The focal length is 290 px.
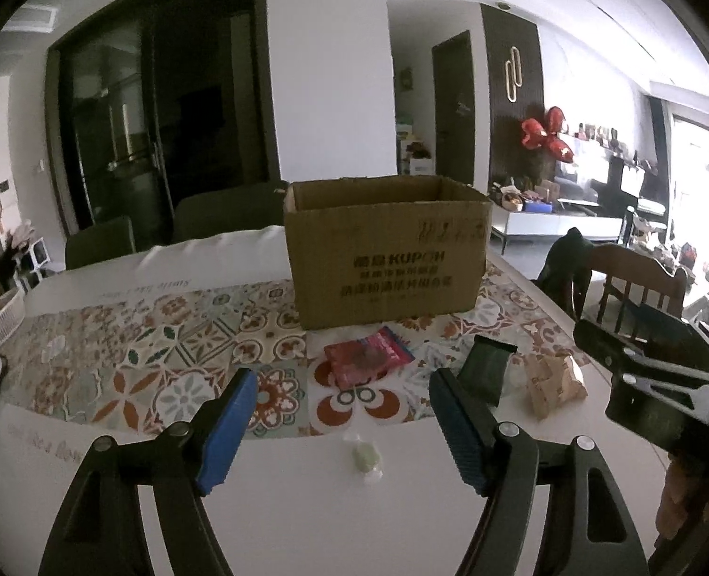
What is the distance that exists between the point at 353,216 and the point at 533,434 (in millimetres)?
267

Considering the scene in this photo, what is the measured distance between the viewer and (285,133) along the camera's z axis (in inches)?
48.28

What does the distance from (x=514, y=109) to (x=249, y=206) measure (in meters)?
2.483

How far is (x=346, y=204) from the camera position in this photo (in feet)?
1.330

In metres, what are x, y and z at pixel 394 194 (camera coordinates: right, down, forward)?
(0.059, -0.138, 0.408)

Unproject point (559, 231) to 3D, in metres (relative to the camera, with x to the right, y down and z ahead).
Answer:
(1.901, -0.536, 2.151)

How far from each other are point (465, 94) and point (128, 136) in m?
2.874

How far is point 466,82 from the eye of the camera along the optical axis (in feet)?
7.083

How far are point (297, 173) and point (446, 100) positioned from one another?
243.3 centimetres

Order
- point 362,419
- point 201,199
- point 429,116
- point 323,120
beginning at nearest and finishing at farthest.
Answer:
point 362,419, point 201,199, point 323,120, point 429,116

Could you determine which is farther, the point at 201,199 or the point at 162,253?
the point at 201,199

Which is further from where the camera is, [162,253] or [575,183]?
[575,183]

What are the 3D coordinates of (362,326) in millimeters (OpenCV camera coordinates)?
(10, 46, 348)

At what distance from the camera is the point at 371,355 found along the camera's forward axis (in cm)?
27.9

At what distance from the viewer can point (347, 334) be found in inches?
13.23

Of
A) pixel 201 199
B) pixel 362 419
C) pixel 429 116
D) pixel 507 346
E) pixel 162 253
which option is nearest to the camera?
pixel 362 419

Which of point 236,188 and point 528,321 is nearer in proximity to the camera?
point 528,321

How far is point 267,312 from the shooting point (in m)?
0.382

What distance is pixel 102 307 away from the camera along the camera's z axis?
16.30 inches

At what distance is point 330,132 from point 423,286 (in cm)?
121.3

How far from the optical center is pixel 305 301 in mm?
322

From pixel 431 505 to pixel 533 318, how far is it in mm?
284

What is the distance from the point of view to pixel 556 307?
0.352 meters
